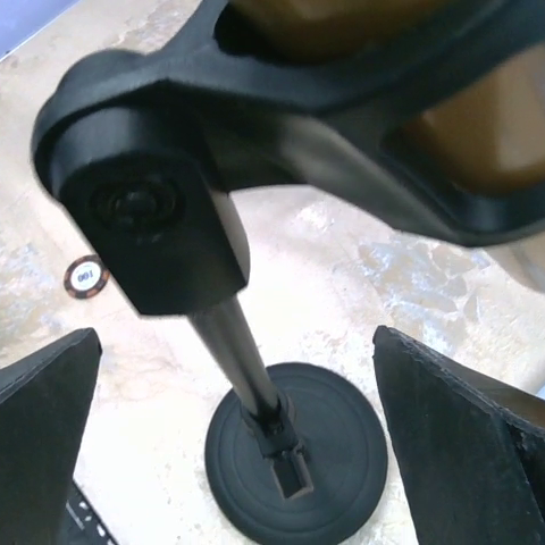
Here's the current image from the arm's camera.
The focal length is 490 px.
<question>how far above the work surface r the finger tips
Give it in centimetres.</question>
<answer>19.4</answer>
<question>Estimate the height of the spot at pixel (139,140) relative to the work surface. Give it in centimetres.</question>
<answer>28.4</answer>
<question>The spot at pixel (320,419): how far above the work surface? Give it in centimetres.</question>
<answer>1.6</answer>
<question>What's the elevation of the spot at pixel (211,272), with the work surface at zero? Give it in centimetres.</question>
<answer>25.8</answer>
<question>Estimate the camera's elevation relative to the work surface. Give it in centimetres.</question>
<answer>33.5</answer>
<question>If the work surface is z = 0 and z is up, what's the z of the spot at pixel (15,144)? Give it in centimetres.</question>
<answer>0.0</answer>
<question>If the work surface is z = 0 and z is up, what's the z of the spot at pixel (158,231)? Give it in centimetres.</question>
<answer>27.0</answer>
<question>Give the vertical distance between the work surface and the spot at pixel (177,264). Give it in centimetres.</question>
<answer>26.2</answer>
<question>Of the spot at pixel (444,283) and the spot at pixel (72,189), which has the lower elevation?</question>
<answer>spot at pixel (444,283)</answer>
